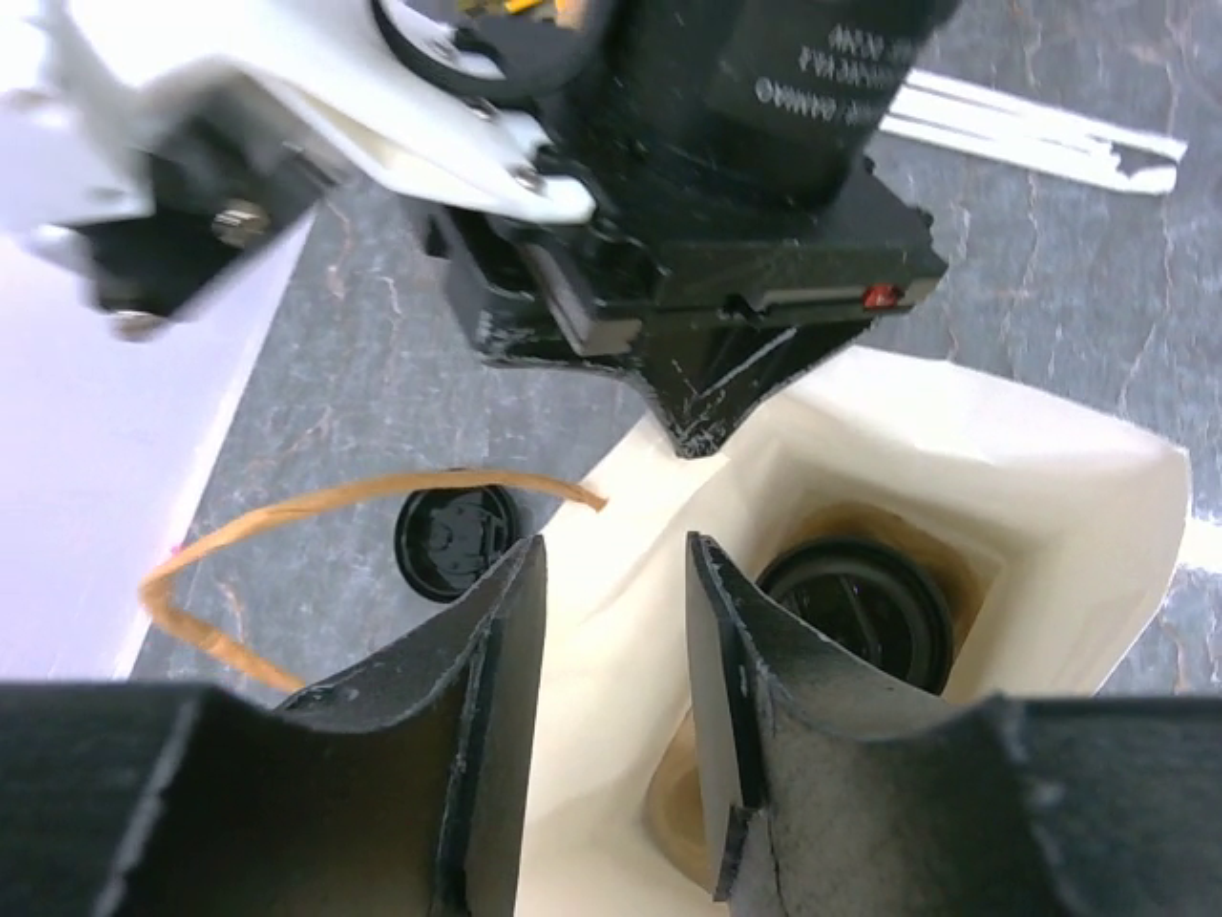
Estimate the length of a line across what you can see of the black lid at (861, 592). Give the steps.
Real size ~ 7.4 cm
Endpoints: (795, 548), (951, 652)
Size in pixels = sqrt((951 - 795)**2 + (652 - 548)**2) = 187 px
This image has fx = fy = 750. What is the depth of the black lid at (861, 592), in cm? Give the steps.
Distance = focal length * real size / size in pixels = 750 * 7.4 / 187 = 29.7 cm
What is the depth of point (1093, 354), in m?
0.42
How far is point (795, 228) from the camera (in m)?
0.13
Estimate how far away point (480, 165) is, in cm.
11.4
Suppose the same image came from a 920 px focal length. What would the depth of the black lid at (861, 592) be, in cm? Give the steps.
Distance = focal length * real size / size in pixels = 920 * 7.4 / 187 = 36.4 cm
